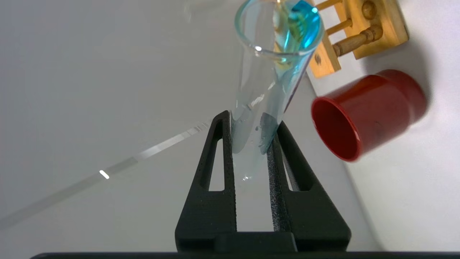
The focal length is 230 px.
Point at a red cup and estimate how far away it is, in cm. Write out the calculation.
Position in the image: (366, 111)
Edges: (352, 81), (387, 141)
Apparent span = √((387 − 352)² + (141 − 81)²) = 69 px
Physical span ≈ 7.3 cm
Depth = focal length × physical span / apparent span = 230 × 7.3 / 69 = 24.3 cm
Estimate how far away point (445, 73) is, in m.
0.213
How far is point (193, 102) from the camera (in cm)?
43.2
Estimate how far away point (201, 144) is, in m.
0.441
